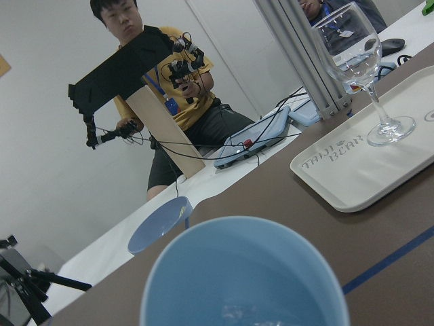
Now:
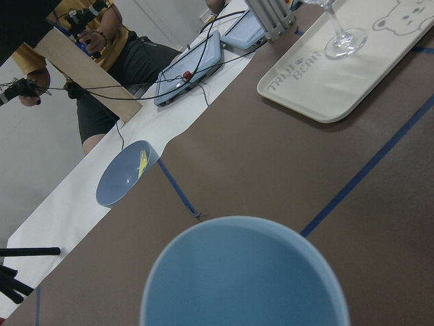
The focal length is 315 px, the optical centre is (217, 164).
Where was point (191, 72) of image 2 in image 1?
[252, 141]
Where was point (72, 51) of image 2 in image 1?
[155, 107]
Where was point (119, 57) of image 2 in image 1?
[200, 119]
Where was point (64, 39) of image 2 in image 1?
[150, 95]
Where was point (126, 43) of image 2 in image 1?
[209, 108]
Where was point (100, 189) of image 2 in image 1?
[134, 236]
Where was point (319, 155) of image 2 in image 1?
[324, 246]
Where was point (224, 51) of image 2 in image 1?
[290, 126]
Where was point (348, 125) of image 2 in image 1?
[365, 219]
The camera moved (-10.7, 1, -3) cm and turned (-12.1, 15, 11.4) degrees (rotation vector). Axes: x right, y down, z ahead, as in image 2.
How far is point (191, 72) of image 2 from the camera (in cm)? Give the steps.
Match in image 1: (252, 141)
Lens distortion: small
Corrected for the turn = (252, 141) rotated by (12.1, -15, -11.4) degrees = (157, 73)
Shift in x = 157 - 191 = -34 px
Pixels from centre = 157 - 217 = -60 px
Depth = (focal length * move right - pixels from centre * move ahead) / shift = (315 * (-10.7) - (-60) * (-3)) / (-34) = (-3370.5 - 180) / (-34) = -3550.5 / (-34) = 104.4 cm
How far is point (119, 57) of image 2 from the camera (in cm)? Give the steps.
Match in image 1: (200, 119)
Lens distortion: small
Corrected for the turn = (200, 119) rotated by (12.1, -15, -11.4) degrees = (94, 57)
Shift in x = 94 - 119 = -25 px
Pixels from centre = 94 - 217 = -123 px
Depth = (focal length * move right - pixels from centre * move ahead) / shift = (315 * (-10.7) - (-123) * (-3)) / (-25) = (-3370.5 - 369) / (-25) = -3739.5 / (-25) = 149.6 cm
